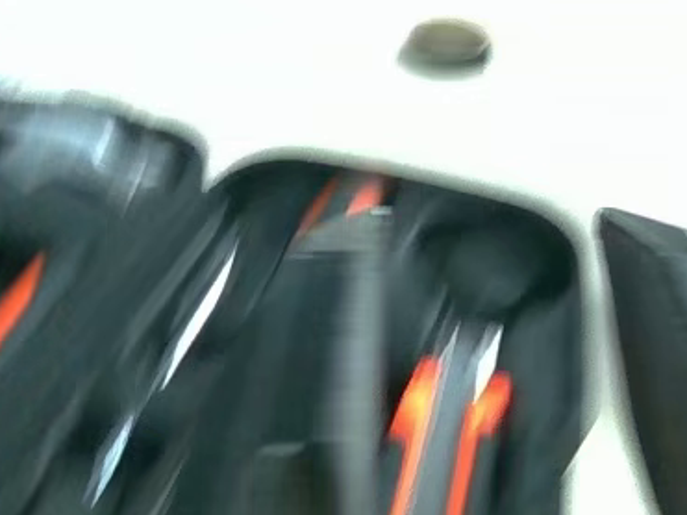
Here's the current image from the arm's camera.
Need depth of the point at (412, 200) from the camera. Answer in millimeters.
The point at (412, 200) sits about 268 mm away.
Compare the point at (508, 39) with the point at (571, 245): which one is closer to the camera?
The point at (571, 245) is the nearer one.
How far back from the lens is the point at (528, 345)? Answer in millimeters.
About 226 mm from the camera.
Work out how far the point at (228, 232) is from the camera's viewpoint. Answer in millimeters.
Somewhere near 259 mm.
